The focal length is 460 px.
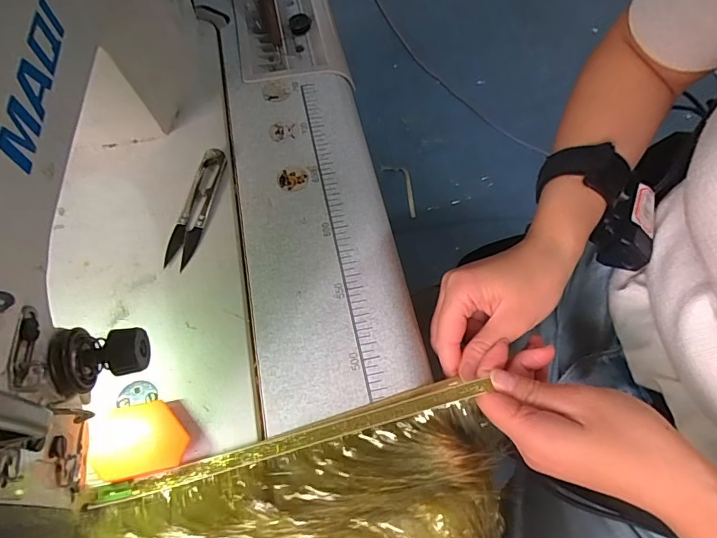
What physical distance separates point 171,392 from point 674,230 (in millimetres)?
368

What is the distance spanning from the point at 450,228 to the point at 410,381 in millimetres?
925

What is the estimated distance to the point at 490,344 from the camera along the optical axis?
0.965 ft

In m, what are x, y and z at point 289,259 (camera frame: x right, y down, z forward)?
(-0.049, -0.007, 0.324)

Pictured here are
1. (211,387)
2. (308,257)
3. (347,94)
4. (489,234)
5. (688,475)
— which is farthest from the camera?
(489,234)

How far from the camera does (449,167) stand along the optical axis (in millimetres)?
1270

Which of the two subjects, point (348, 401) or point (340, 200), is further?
point (340, 200)

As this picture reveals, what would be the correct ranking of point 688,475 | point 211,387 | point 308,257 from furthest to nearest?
point 308,257 > point 211,387 > point 688,475

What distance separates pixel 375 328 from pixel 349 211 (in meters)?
0.095

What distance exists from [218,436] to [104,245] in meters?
0.164

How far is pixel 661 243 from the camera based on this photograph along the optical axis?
1.110ft

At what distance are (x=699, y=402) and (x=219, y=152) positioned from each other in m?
0.384

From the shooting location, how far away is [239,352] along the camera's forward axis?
295 mm

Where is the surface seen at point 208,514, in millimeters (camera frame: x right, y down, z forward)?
(-81, 133, 247)

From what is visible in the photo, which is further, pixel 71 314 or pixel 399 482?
pixel 71 314

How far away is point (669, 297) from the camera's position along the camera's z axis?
1.026 ft

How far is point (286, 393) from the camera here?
0.921ft

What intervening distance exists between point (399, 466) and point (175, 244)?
21.2 cm

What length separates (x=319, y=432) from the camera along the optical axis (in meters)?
0.267

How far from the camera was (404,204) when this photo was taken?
1.209m

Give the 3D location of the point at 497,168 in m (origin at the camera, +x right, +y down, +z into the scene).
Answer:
(0.380, -0.273, 1.243)

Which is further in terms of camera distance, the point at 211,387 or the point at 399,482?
the point at 211,387

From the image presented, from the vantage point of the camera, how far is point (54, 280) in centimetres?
31.2
